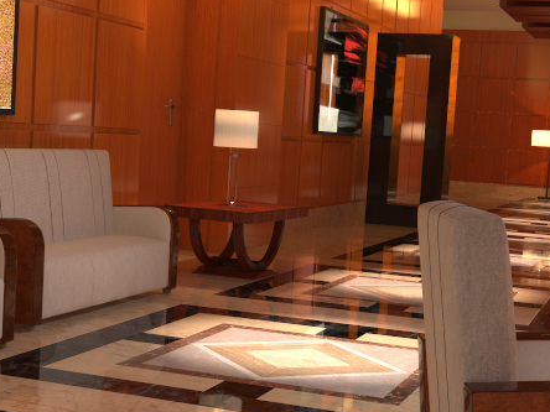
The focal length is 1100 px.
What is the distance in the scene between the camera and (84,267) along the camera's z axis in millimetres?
6148

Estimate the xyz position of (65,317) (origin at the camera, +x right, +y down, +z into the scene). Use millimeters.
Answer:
(-1198, 636, 6217)

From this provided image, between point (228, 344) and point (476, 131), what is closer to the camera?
point (228, 344)

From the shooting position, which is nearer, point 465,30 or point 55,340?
point 55,340

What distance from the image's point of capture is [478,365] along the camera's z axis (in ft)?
8.33

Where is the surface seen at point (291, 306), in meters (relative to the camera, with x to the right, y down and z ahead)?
(0.11, 0.65, 7.15)

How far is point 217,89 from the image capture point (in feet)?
32.5

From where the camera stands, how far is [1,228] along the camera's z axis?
5.26 m

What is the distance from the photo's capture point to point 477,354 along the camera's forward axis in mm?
2539

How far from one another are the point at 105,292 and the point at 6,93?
135cm

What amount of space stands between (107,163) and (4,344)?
88.9 inches

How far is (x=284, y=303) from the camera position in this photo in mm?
7233

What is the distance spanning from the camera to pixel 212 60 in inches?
389

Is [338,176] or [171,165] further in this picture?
[338,176]

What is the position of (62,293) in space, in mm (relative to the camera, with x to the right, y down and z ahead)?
(-1155, 478, 5929)

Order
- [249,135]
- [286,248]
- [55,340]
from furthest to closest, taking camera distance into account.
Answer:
[286,248] > [249,135] > [55,340]

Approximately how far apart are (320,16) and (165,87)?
3.38 meters

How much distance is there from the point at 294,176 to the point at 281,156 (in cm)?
51

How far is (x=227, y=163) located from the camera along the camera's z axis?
9.90m

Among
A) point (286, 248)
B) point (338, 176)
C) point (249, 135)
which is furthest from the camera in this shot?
point (338, 176)

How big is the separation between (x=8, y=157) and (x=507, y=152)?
20286 millimetres

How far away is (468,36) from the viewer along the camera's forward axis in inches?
1003

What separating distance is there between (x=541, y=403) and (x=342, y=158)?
1147cm
